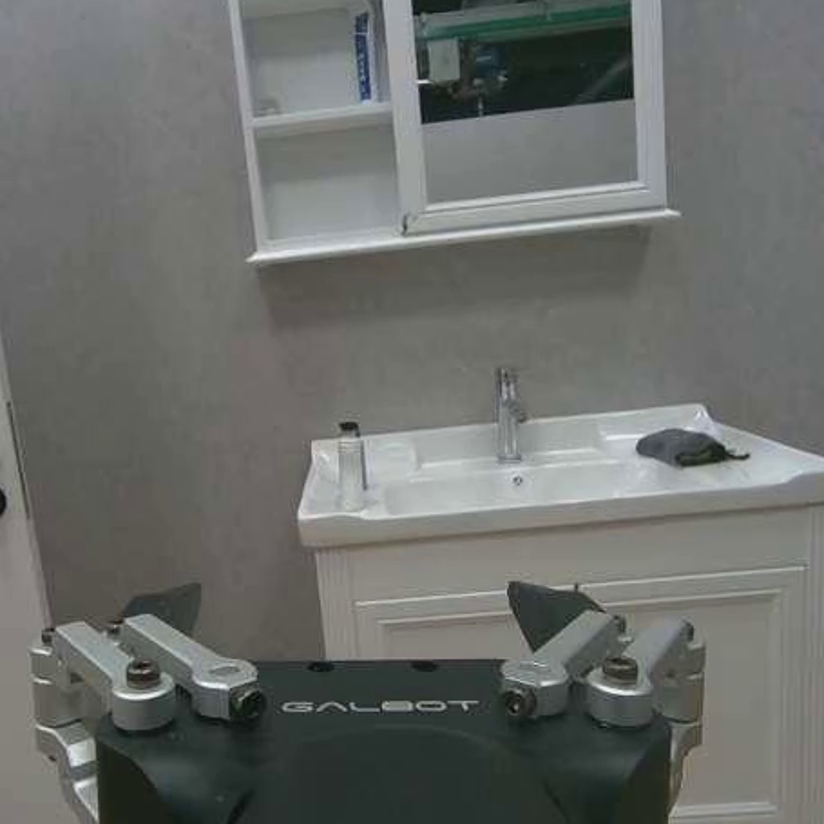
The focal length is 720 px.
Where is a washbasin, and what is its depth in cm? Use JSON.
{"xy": [439, 484], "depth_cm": 138.4}
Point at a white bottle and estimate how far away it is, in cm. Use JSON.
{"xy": [350, 448], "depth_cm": 115.9}
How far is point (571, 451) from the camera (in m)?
1.455
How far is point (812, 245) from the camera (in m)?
1.395
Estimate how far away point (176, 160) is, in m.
1.416
